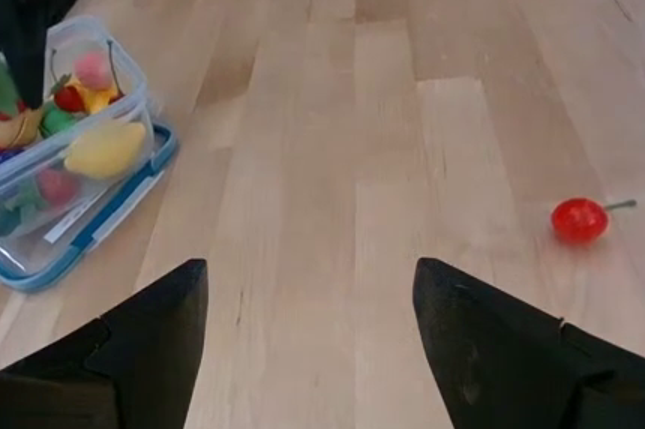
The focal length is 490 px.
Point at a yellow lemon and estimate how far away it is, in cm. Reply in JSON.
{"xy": [107, 147], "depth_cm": 33.7}
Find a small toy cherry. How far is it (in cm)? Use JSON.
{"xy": [579, 216], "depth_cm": 24.8}
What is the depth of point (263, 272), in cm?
29.1
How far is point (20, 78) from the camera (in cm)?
30.2
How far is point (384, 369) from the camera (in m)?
0.236
